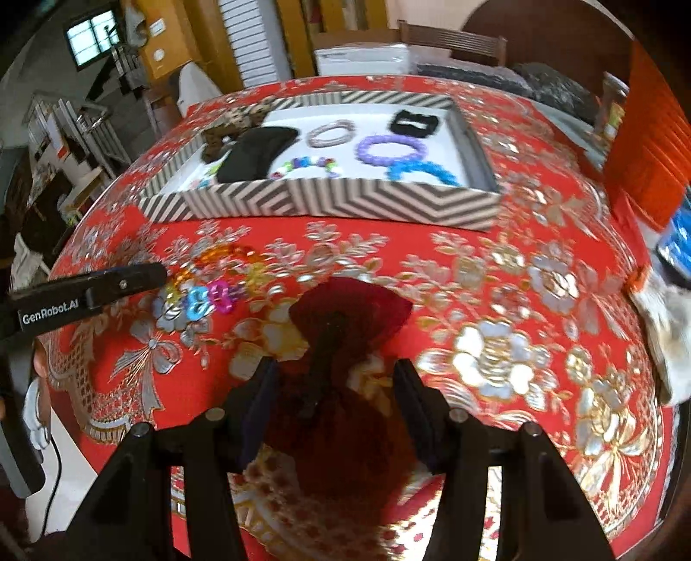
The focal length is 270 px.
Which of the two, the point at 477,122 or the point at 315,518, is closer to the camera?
the point at 315,518

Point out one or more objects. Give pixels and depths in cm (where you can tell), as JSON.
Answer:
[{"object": "colourful bead bracelet", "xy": [215, 276]}, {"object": "striped tray", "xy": [328, 202], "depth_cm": 17.5}, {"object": "dark red pouch", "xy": [340, 340], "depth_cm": 13.5}]

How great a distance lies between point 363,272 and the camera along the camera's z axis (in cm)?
16.4

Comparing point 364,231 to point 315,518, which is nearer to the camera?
point 315,518

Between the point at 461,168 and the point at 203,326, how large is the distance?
0.256 metres

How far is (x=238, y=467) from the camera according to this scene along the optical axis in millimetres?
61

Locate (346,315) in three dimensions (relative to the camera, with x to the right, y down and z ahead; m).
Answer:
(0.007, 0.011, 0.143)

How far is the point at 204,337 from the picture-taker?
0.154m

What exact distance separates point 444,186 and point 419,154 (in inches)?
3.96

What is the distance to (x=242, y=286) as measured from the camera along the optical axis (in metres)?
0.171

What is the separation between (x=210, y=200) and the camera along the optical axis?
19.1 centimetres

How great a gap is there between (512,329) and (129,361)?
26.2cm

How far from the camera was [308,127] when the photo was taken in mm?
291

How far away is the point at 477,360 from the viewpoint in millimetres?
124

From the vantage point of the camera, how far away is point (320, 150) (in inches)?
9.87

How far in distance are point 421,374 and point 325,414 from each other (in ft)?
0.170

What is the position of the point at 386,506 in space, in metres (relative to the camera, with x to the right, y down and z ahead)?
(0.025, 0.099, 0.093)

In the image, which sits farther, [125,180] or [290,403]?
[125,180]
